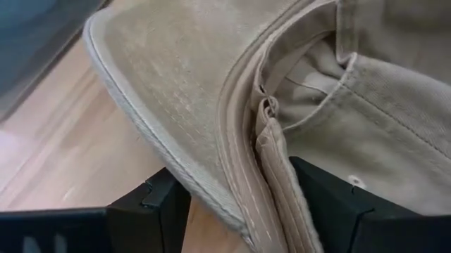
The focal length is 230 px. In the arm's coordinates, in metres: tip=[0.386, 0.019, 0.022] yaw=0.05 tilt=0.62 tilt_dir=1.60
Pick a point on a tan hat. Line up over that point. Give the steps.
Tan hat: at (252, 81)
Going straight down, the gripper lands at: (248, 168)
Offset right in the image ≈ 0.003 m
Offset up in the image ≈ 0.043 m
Image right, in the arm's axes = (cos(yaw), sin(yaw)) = (cos(0.05), sin(0.05)) = (0.999, 0.050)
Image up, in the arm's axes = (-sin(yaw), cos(yaw)) = (-0.050, 0.999)
Move = offset right * image right + offset up * image up = 0.003 * (0.999, 0.050) + 0.043 * (-0.050, 0.999) = (0.001, 0.043) m
Target = tip + move = (0.386, 0.019) + (0.001, 0.043) = (0.387, 0.062) m
Length of the move = sqrt(0.001^2 + 0.043^2) = 0.043 m
Lined up before the move (within 0.02 m)? 0.043 >= 0.02, so no
